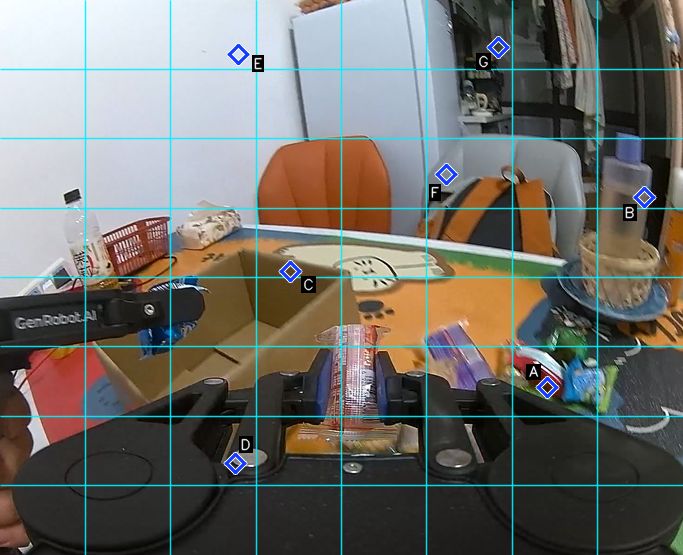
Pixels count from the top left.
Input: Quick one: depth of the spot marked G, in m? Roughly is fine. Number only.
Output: 2.51
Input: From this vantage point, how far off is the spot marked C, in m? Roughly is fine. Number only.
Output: 0.36
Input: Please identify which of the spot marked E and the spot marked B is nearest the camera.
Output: spot marked B
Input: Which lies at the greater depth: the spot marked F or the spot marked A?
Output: spot marked F
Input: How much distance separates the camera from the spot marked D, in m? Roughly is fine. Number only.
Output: 0.06
